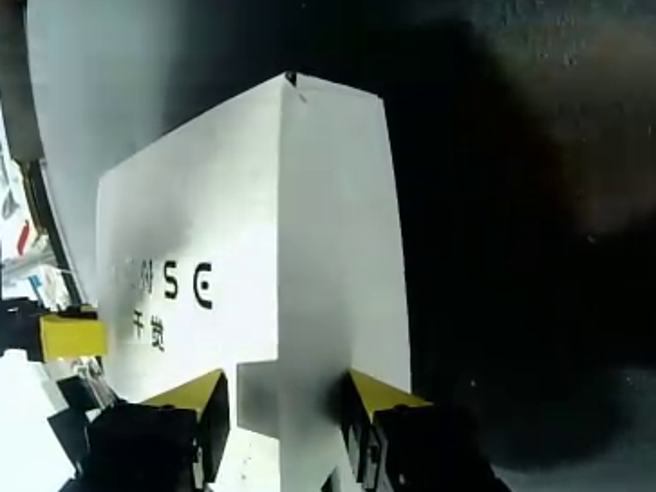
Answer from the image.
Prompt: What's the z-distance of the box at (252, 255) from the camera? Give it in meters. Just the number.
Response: 0.105

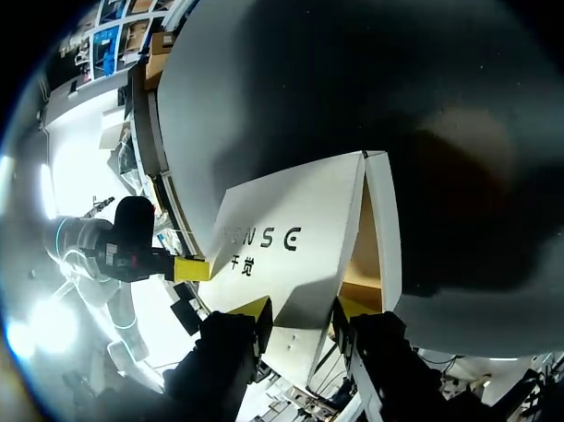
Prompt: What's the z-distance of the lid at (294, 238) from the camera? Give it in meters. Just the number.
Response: 0.138

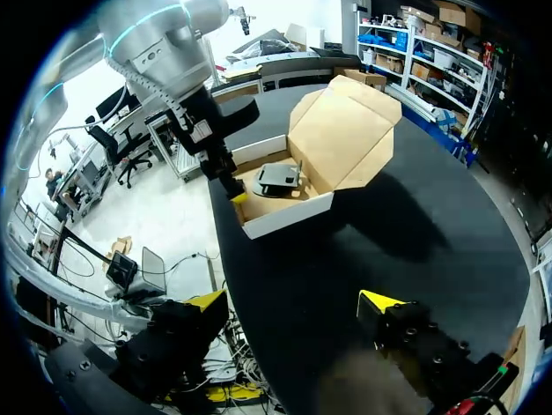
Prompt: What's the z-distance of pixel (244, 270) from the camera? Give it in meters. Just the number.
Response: 0.264

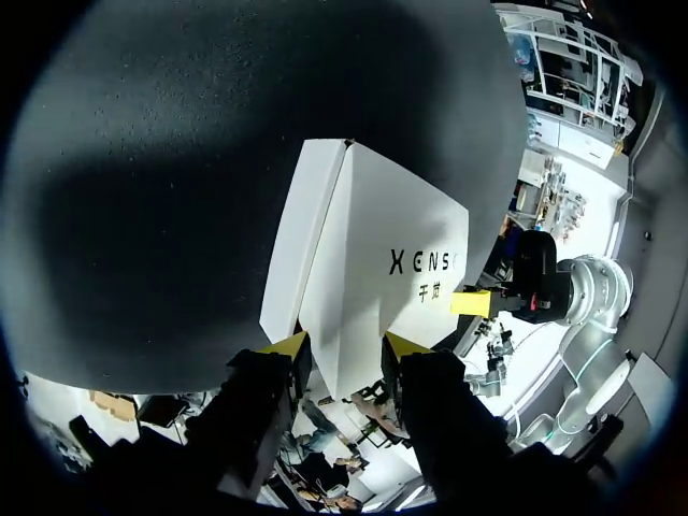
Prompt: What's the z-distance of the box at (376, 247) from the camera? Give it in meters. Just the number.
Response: 0.118

